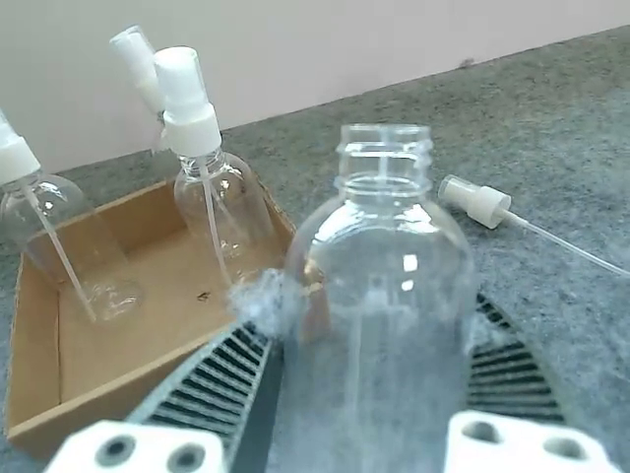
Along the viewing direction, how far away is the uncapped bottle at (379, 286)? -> About 10.0 centimeters from the camera.
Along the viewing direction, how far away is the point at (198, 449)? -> About 7.7 centimeters from the camera.
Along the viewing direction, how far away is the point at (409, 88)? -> About 43.4 centimeters from the camera.
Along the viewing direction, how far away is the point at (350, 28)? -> About 40.4 centimeters from the camera.
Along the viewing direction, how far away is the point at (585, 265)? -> About 24.6 centimeters from the camera.
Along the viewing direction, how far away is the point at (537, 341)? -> About 21.8 centimeters from the camera.
